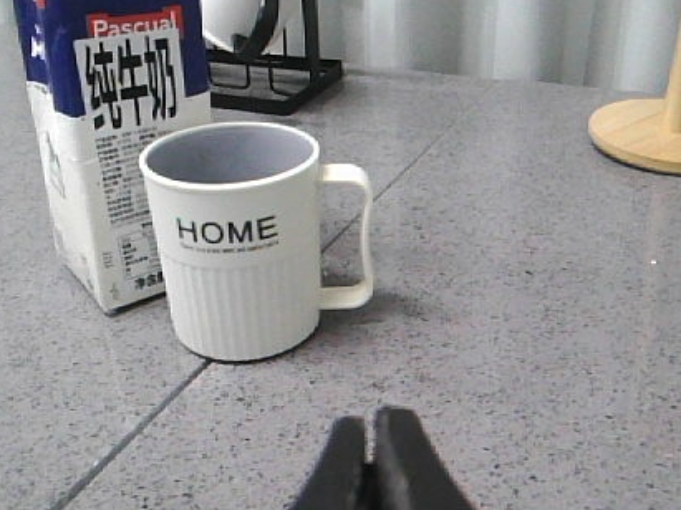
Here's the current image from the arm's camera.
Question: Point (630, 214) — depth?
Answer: Approx. 0.521 m.

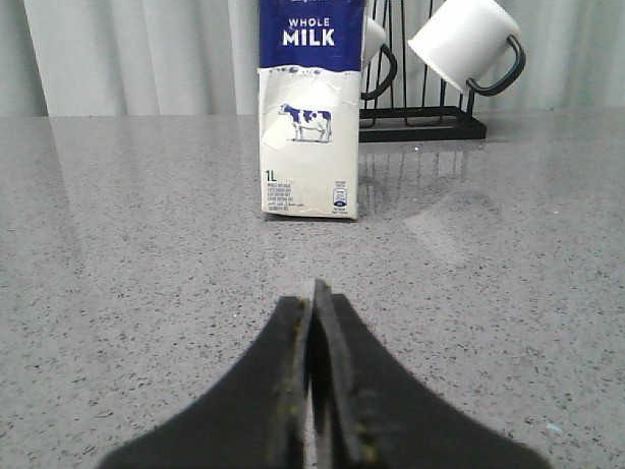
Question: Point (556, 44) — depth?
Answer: Approx. 0.714 m.

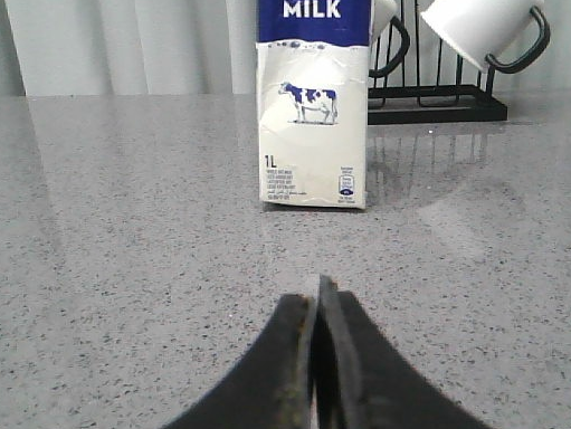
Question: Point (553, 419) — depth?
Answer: Approx. 0.201 m.

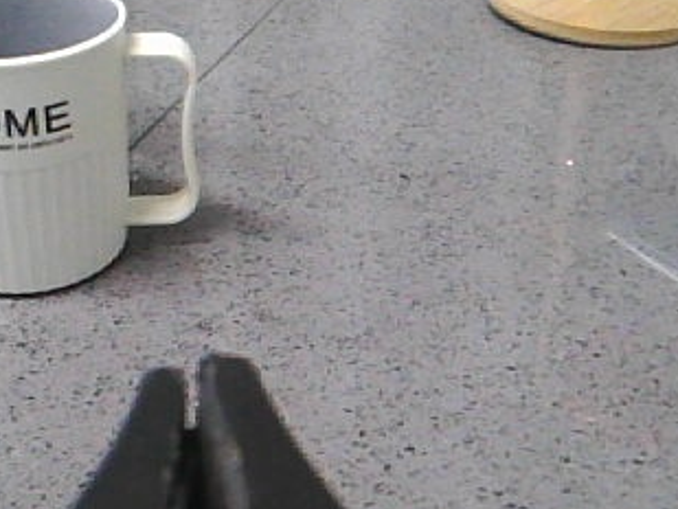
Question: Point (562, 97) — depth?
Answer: Approx. 0.543 m.

